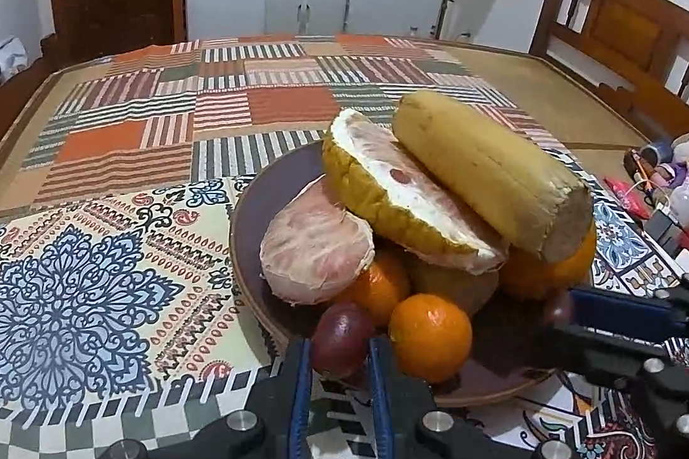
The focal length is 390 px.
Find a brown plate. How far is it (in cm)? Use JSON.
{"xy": [272, 308], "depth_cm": 15.4}
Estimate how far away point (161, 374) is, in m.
0.15
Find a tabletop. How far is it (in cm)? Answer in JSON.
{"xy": [103, 244], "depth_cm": 20.2}
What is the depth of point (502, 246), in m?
0.14
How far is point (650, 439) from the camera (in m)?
0.13
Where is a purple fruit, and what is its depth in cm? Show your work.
Position in the image: (341, 336)
Opposite edges: (328, 375), (354, 304)
Size in pixels = sqrt((354 - 328)^2 + (375 - 304)^2) = 76 px
Actual size ≈ 2.5 cm
Depth = focal length * actual size / size in pixels = 390 * 2.5 / 76 = 12.8 cm
